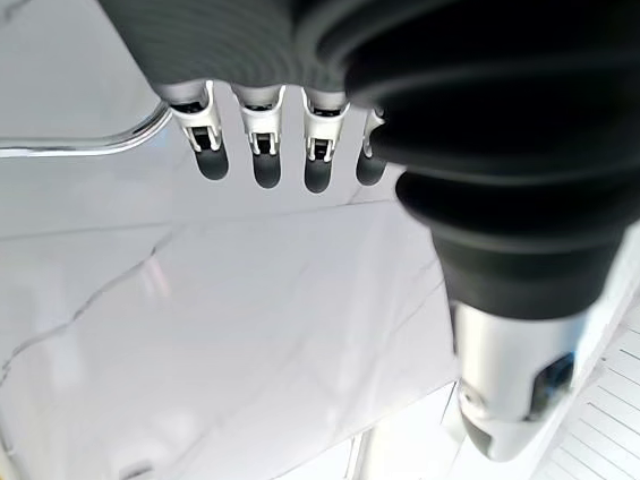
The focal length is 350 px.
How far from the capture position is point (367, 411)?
1160mm

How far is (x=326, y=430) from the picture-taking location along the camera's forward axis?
1059 millimetres

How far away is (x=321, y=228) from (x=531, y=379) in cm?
68.5

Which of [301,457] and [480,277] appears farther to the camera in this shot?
[301,457]

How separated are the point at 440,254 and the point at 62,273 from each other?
0.590 metres

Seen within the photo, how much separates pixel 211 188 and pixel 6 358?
0.387 meters

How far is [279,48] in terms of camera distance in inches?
2.95

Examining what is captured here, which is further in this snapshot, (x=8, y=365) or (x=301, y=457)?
(x=301, y=457)

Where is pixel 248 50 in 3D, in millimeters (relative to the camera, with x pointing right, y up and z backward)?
(-15, 41, -78)

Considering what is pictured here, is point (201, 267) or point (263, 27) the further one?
point (201, 267)

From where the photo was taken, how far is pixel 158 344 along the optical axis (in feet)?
2.071

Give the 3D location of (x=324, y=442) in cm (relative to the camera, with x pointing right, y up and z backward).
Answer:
(1.4, -64.3, -107.7)

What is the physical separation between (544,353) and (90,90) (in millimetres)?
555

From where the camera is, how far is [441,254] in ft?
0.226

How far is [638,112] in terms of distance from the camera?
0.049 metres

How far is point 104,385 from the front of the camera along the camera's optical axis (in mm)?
600

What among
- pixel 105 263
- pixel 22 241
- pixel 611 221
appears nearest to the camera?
pixel 611 221

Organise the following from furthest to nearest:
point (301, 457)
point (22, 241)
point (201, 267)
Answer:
point (301, 457) → point (201, 267) → point (22, 241)

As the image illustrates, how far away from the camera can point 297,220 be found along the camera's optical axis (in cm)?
70.9

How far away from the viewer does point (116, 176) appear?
0.503m

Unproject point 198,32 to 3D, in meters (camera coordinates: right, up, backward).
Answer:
(-0.025, 0.043, -0.075)

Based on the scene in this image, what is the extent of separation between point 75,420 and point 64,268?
291 mm

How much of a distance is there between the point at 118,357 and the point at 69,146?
13.80 inches
